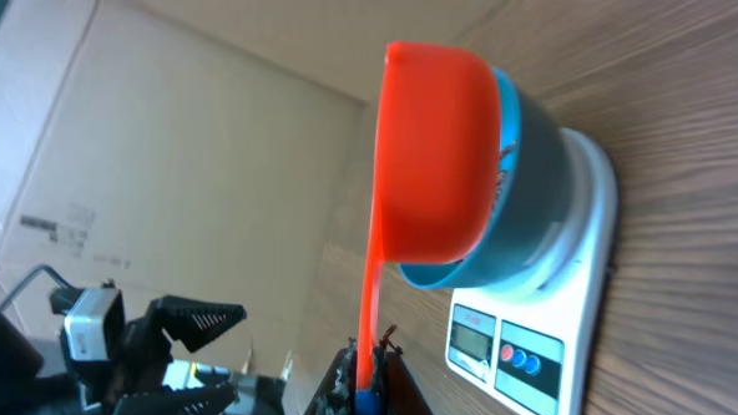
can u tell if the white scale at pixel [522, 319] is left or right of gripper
right
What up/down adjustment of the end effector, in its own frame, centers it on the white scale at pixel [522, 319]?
11.9 centimetres down
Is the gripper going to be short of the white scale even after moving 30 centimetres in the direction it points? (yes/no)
no
